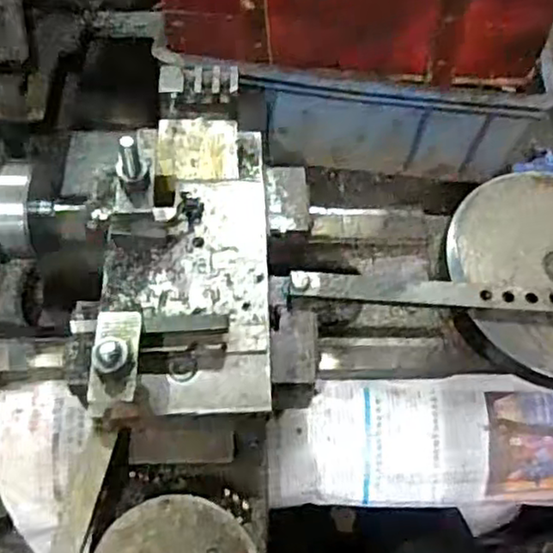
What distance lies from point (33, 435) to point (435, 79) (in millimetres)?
489

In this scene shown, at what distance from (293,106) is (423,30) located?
159 mm

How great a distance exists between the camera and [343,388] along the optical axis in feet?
1.945

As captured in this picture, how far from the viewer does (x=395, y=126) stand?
2.306ft

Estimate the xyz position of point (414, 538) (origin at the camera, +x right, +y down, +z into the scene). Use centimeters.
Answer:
(12.1, 22.8, 59.9)

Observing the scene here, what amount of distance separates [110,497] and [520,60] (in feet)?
1.666

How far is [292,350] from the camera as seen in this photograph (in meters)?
0.497

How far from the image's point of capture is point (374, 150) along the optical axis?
73.5 cm

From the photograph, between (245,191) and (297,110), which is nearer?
(245,191)

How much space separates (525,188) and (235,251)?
27.6cm

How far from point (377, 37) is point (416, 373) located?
305mm

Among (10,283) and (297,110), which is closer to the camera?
(10,283)

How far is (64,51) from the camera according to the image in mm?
690

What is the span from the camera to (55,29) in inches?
26.38

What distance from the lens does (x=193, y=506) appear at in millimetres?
416

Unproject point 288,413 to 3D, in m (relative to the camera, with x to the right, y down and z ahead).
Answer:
(0.010, 0.117, 0.586)

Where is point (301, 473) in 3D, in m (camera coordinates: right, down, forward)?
(0.022, 0.168, 0.584)

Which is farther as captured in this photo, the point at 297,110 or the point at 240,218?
the point at 297,110

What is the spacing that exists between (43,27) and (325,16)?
29.2cm

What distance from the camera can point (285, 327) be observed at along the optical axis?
50.6 centimetres

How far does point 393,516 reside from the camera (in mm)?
612

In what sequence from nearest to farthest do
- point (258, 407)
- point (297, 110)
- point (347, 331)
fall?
point (258, 407)
point (347, 331)
point (297, 110)

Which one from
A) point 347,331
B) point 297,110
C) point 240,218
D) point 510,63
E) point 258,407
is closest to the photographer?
point 258,407
